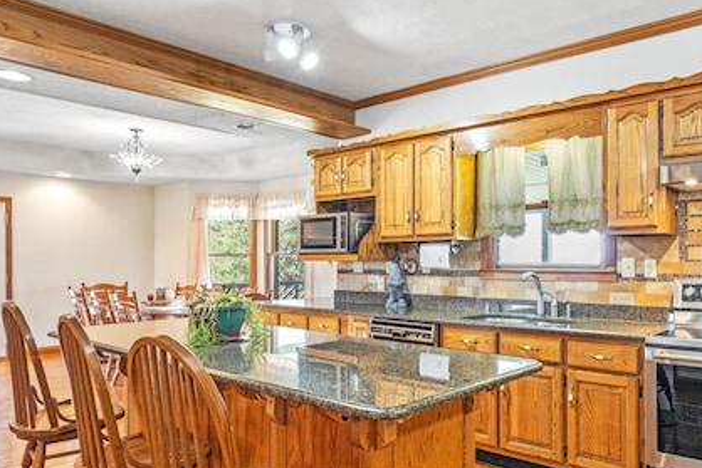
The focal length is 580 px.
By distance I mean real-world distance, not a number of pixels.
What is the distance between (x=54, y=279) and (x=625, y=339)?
7276 millimetres

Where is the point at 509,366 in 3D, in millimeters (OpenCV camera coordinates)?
(559, 468, 1975)

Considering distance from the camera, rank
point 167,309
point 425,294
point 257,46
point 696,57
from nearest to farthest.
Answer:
point 696,57
point 257,46
point 425,294
point 167,309

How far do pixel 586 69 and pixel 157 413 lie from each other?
3129 millimetres

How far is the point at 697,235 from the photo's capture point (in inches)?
120

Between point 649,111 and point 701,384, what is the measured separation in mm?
1448

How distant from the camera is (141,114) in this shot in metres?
4.47

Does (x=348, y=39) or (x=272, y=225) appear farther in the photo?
(x=272, y=225)

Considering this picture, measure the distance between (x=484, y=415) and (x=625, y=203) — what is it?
148cm

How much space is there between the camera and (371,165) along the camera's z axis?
180 inches

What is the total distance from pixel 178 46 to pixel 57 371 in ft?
14.7

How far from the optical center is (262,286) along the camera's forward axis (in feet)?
25.8

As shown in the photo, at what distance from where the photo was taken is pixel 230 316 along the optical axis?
8.64 ft

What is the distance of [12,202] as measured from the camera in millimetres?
7673

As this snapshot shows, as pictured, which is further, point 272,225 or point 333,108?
point 272,225

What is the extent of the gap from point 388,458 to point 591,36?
9.15 ft

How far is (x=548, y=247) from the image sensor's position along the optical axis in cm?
382

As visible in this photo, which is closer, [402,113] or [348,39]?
[348,39]

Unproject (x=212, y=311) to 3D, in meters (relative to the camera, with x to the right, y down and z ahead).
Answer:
(-0.59, 0.34, 2.62)

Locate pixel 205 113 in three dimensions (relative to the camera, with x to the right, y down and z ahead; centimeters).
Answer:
(-101, -85, 437)

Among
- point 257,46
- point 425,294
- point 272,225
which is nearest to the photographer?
point 257,46

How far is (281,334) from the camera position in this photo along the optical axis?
9.30ft

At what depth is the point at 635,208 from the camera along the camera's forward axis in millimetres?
3047
